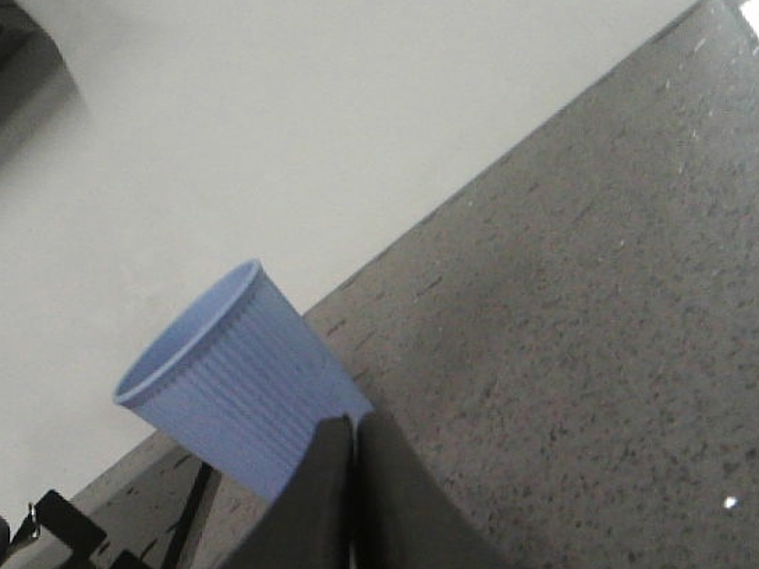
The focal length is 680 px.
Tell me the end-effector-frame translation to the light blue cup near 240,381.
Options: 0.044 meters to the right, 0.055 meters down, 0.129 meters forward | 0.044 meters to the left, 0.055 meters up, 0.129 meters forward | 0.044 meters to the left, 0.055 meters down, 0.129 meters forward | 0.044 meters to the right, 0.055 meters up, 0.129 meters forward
0.044 meters to the left, 0.055 meters down, 0.129 meters forward

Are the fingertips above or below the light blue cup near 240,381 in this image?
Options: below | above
below

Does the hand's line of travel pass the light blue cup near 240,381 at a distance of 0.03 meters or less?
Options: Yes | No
No

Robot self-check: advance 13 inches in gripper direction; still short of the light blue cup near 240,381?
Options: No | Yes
No

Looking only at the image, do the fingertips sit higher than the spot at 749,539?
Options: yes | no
yes

